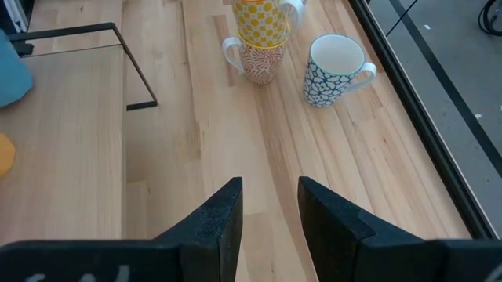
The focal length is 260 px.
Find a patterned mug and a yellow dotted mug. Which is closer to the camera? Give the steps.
Patterned mug: pixel (337, 63), depth: about 41.3 cm
Yellow dotted mug: pixel (262, 15), depth: about 34.9 cm
Compare the depths: 34.9 < 41.3
Answer: yellow dotted mug
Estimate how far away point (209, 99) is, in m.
0.483
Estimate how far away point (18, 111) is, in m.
0.296
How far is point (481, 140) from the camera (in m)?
1.440
